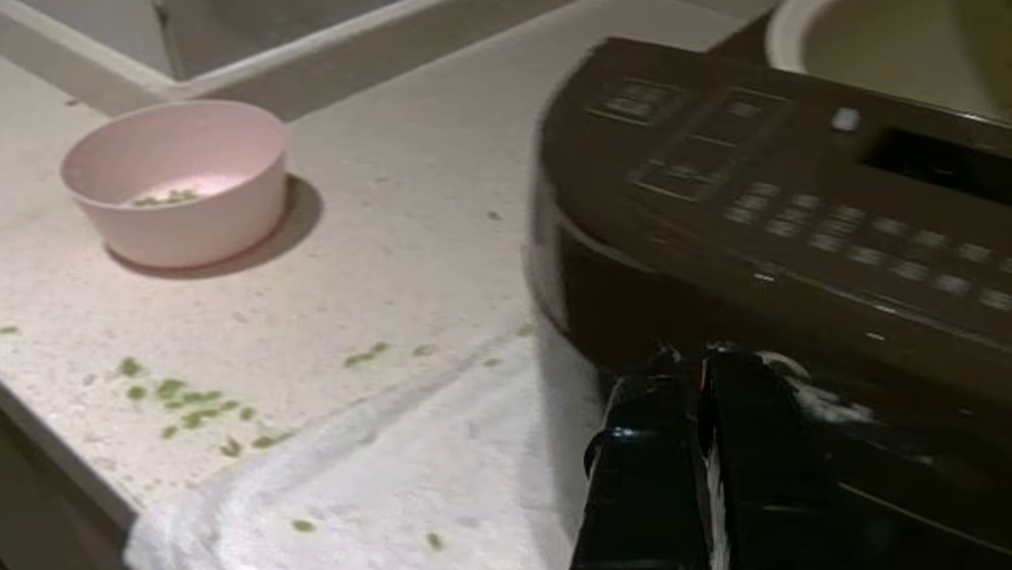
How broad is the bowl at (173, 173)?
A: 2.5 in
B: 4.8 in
B: 4.8 in
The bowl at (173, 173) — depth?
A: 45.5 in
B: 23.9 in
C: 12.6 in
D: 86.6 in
B: 23.9 in
